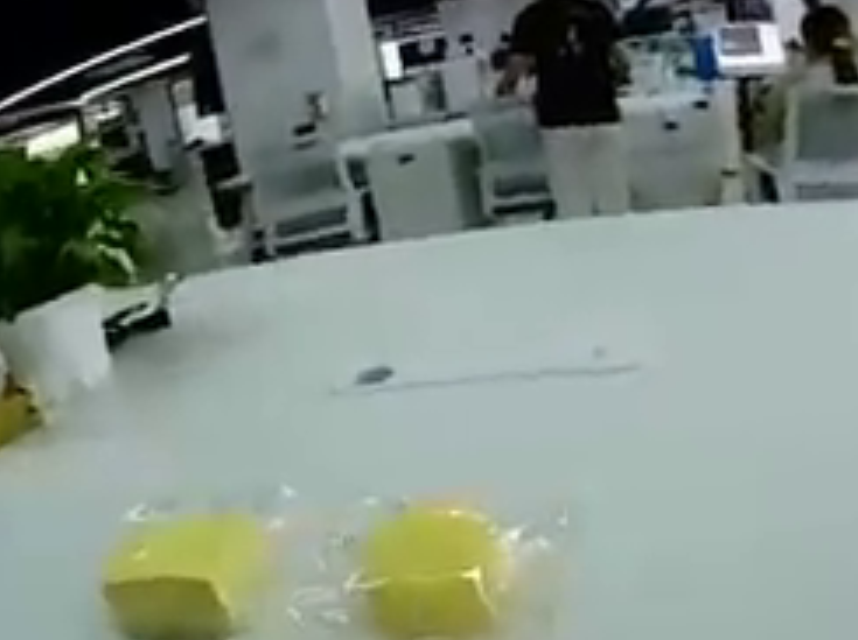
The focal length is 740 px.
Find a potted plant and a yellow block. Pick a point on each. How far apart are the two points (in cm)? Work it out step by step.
Potted plant: at (12, 260), depth ≈ 69.2 cm
Yellow block: at (439, 561), depth ≈ 37.0 cm
Difference in the image plane ≈ 55.2 cm
Depth difference = 69.2 - 37.0 = 32.2 cm
Total distance = √(difference in the image plane² + depth difference²) = √(55.2² + 32.2²) = 63.9 cm
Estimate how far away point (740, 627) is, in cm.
33.7
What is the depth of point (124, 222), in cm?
84.1
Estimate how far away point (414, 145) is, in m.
3.16
